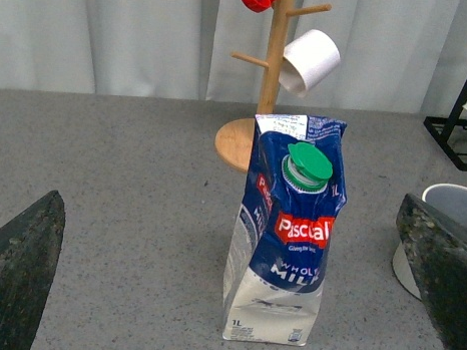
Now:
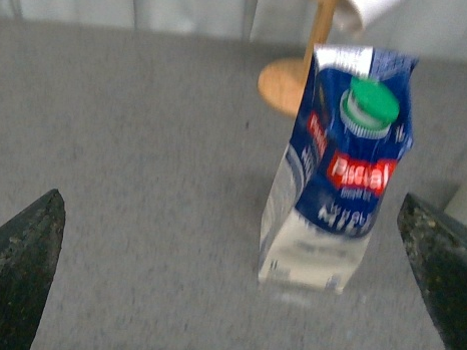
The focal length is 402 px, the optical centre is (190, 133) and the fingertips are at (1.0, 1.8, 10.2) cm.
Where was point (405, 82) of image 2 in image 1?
[336, 144]
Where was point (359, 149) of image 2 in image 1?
[301, 207]
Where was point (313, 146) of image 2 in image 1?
[263, 205]
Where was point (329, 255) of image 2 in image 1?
[286, 310]
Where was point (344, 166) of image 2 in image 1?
[288, 225]
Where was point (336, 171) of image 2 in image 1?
[282, 230]
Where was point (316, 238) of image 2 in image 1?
[272, 294]
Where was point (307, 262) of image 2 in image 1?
[267, 318]
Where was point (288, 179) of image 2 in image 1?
[243, 237]
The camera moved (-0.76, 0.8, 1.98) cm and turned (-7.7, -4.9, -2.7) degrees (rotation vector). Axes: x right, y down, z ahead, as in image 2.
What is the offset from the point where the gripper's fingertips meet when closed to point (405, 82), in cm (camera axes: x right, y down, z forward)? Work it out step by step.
Same point in image 1: (336, 144)
Lens distortion: small, but the shift is too small to rely on once the turn is undone
Estimated depth ≈ 24.2 cm
Right of the camera ≈ 13.1 cm
Down from the camera ≈ -3.1 cm
From the fingertips = (right, down, depth) − fingertips = (13.1, -3.1, 24.2) − (1.0, 1.8, 10.2) = (12.1, -4.9, 14.0) cm
Between the fingers? no
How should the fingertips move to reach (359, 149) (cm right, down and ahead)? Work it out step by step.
Same point in image 1: (301, 207)
Lens distortion: small
With the camera's turn undone = (301, 207) rotated by (7.7, 4.9, 2.7) degrees = (334, 159)
Disparity in x = 334 − 359 = -25 px
Pixels from centre = 334 − 190 = 144 px
Depth = (focal length × move right − pixels from centre × move ahead) ÷ disparity = (402 × (-0.76) − 144 × 1.98) ÷ (-25) = (-305.52 − 285.12) ÷ (-25) = -590.64 ÷ (-25) = 23.6 cm
Right of the camera = (x − centre x) × depth ÷ focal length = (359 − 190) × 23.6 ÷ 402 = 9.9 cm
Down from the camera = (y − centre y) × depth ÷ focal length = (149 − 133) × 23.6 ÷ 402 = 0.9 cm
From the fingertips = (right, down, depth) − fingertips = (9.9, 0.9, 23.6) − (1.0, 1.8, 10.2) = (8.9, -0.9, 13.4) cm
Between the fingers? no
